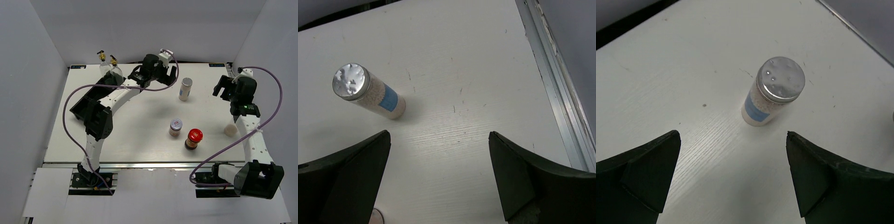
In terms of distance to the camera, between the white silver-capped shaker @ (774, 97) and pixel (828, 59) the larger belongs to pixel (828, 59).
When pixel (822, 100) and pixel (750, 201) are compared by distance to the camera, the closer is pixel (750, 201).
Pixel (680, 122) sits 34 cm from the camera.
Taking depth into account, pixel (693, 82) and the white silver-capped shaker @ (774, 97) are 20 cm apart.
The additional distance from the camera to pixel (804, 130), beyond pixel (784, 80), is 15 cm.
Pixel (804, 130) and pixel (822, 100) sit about 8 cm from each other.
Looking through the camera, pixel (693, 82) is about 37 cm away.
